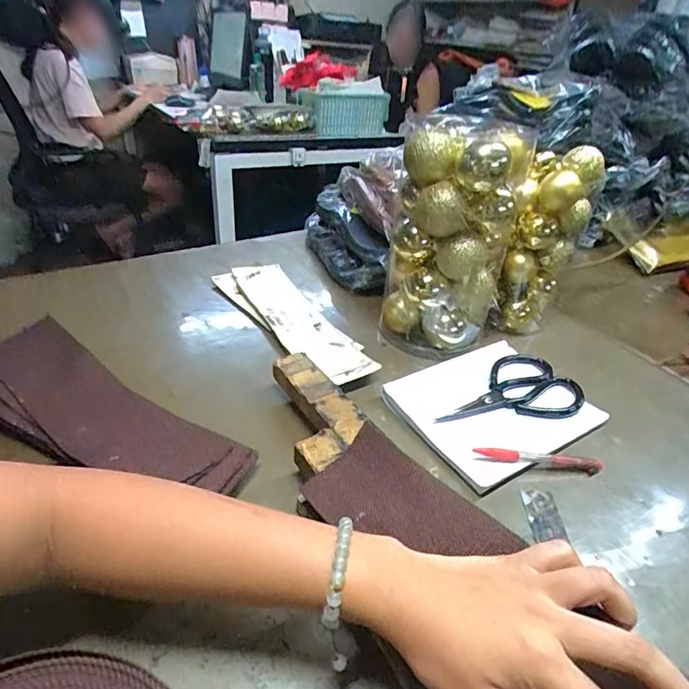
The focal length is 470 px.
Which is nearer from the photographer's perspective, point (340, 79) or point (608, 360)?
point (608, 360)

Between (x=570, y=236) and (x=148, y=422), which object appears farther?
(x=570, y=236)

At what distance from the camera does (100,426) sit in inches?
16.95

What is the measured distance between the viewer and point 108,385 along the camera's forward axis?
464mm

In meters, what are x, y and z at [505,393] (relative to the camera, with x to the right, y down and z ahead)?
(0.179, 0.054, 0.522)

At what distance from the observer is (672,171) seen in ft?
3.23

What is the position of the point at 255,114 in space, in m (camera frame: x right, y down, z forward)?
(-0.280, -0.719, 1.468)

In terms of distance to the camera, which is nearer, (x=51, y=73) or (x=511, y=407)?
(x=511, y=407)

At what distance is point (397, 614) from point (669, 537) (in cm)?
29.2

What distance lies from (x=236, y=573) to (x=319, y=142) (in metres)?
1.53

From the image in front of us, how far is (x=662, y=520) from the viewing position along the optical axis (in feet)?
1.35

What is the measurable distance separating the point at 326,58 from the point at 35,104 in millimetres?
1473

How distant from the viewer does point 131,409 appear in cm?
44.3

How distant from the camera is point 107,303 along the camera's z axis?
0.69 m

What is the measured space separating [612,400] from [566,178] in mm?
262

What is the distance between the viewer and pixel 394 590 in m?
0.25

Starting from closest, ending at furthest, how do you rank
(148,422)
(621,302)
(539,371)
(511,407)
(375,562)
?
1. (375,562)
2. (148,422)
3. (511,407)
4. (539,371)
5. (621,302)

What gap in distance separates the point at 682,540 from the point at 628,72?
805 mm

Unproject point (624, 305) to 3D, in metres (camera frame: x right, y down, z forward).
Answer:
(0.549, -0.076, 0.920)

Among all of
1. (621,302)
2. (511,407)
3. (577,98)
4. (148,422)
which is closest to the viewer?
(148,422)

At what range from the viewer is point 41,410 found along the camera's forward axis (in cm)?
43.9

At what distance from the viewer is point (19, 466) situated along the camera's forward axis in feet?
0.88

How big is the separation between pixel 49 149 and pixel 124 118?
38.1 cm
